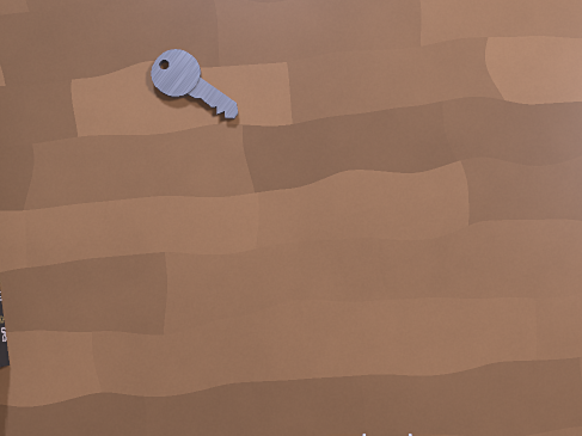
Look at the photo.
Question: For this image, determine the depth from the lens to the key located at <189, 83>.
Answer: Around 25.6 cm.

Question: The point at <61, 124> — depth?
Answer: Around 25.9 cm.

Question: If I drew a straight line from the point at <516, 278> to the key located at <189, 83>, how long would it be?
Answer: Around 14.8 cm.

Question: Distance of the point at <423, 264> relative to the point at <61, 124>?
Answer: Around 15.1 cm.

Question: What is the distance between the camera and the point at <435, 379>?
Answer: Around 23.8 cm.

